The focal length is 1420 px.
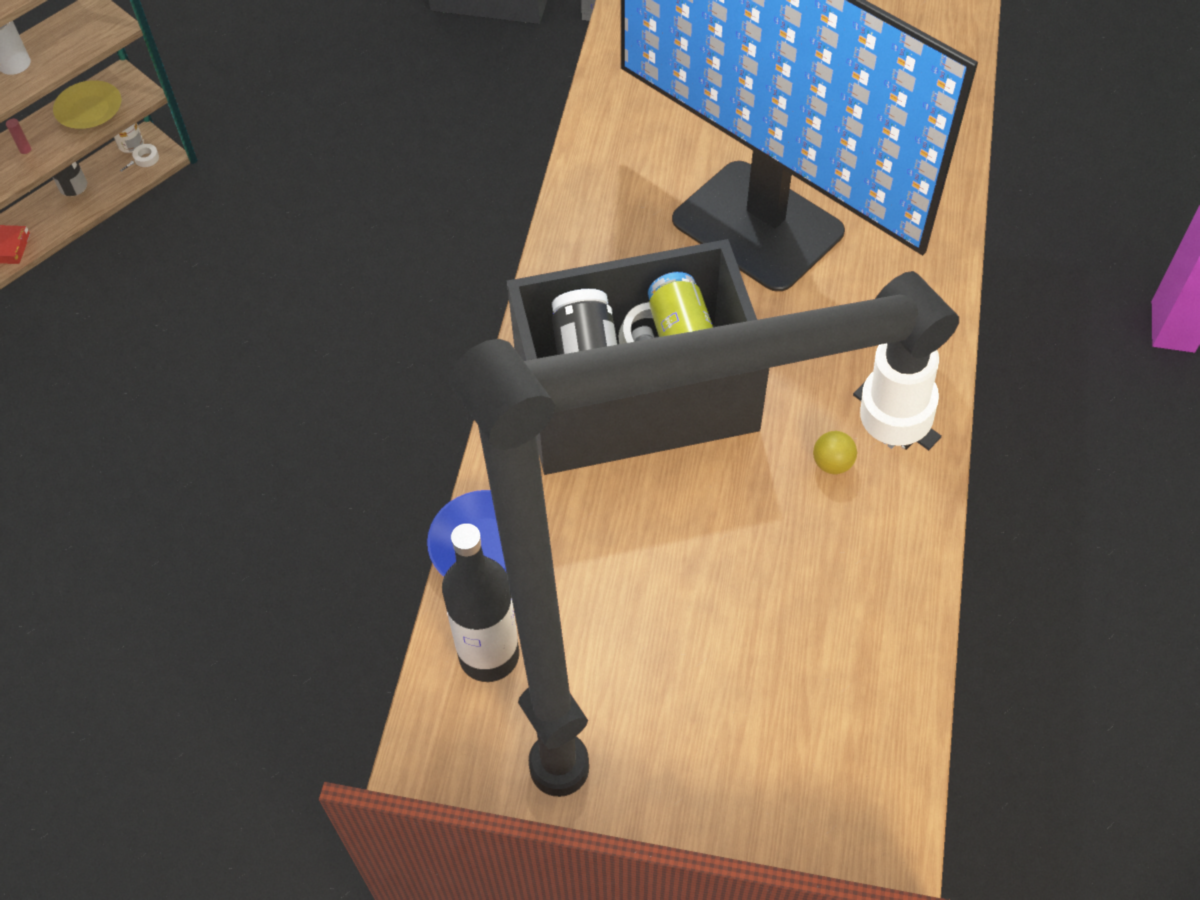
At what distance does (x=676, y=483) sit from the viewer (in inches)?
74.22

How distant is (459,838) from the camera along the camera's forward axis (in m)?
1.532

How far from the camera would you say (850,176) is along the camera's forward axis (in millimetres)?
1891

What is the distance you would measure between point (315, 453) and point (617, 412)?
50.98 inches

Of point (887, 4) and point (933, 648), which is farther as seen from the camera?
point (887, 4)

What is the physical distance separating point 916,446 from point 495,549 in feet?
1.908

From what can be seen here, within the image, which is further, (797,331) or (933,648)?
(933,648)

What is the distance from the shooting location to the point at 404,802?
4.949 feet

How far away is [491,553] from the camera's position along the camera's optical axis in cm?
182.9

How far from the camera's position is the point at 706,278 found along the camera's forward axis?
1.927 metres

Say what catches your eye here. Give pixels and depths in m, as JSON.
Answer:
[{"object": "bottle", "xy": [480, 610], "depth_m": 1.577}]

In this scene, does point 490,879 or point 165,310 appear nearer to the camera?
point 490,879

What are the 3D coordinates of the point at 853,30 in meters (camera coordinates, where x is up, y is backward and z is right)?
(0.505, -1.710, 0.305)

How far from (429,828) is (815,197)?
1130 millimetres

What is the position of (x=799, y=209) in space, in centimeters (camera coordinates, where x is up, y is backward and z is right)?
(36.0, -212.6, 29.9)

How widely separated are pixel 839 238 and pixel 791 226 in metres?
0.073

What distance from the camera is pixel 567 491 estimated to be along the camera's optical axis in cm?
188.1

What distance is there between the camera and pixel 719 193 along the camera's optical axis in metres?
2.145
